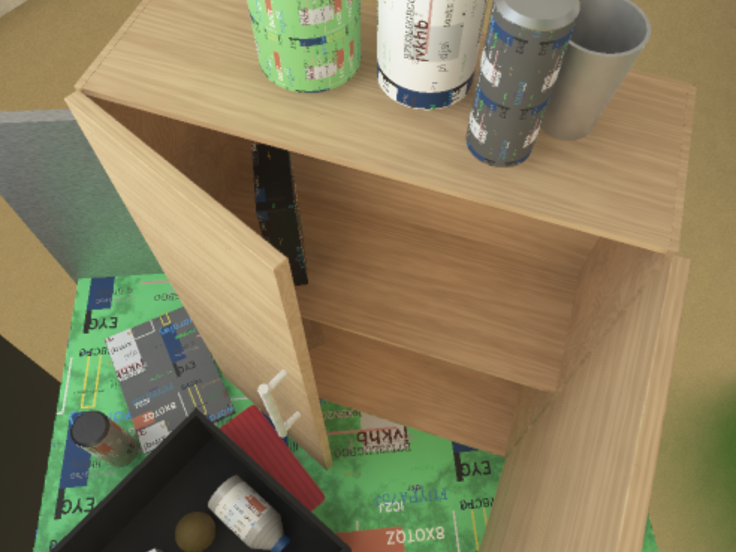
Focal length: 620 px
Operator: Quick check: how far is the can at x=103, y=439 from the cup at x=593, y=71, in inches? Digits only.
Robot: 31.2
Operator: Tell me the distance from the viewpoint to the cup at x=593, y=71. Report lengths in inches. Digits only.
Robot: 16.7
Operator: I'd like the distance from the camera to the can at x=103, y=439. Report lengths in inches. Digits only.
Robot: 35.0
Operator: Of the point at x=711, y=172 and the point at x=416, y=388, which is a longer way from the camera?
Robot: point at x=711, y=172
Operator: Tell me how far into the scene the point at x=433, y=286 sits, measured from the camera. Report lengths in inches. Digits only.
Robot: 31.1
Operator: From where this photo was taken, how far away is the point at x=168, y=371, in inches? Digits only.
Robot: 41.8
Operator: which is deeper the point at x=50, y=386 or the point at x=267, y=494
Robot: point at x=50, y=386
